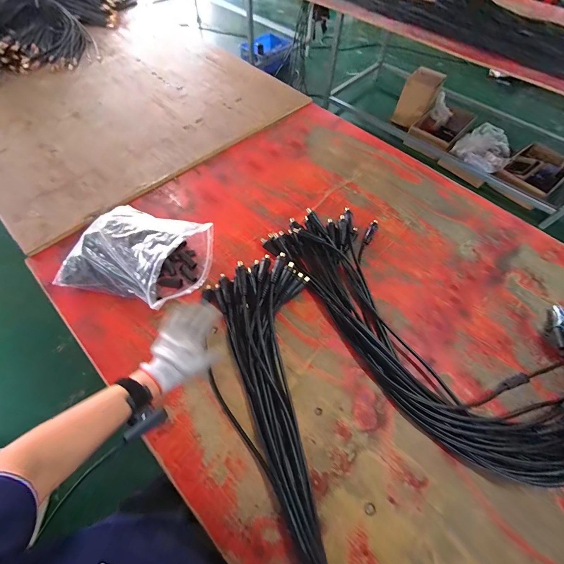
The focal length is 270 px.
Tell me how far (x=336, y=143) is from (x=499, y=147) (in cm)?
197.2

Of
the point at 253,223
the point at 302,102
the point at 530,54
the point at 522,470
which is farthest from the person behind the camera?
the point at 530,54

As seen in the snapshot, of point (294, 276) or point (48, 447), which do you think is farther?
point (294, 276)

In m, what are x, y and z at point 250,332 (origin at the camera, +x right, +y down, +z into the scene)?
(-0.077, 0.124, 0.657)

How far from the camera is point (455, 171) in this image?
7.278 feet

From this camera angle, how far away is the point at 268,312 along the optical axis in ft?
2.233

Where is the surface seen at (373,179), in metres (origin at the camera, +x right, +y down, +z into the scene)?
(0.337, -0.380, 1.000)

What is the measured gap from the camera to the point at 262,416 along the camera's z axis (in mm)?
575

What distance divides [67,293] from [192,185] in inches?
19.86

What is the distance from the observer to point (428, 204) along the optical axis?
3.080ft

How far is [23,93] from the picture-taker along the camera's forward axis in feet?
3.942

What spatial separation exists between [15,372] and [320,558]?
197.4cm

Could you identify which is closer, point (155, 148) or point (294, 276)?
point (294, 276)

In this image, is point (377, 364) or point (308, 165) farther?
point (308, 165)

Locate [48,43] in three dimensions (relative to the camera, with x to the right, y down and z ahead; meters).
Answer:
(-1.180, -1.206, 1.364)

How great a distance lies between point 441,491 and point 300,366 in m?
0.365

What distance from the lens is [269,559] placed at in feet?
1.587

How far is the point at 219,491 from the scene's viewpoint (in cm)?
52.9

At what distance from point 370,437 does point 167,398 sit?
454mm

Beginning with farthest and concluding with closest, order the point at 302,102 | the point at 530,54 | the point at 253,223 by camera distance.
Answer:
the point at 530,54, the point at 302,102, the point at 253,223

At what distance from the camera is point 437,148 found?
2.213m

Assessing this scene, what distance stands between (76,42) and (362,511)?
2247 millimetres

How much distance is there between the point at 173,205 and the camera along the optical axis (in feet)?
2.976
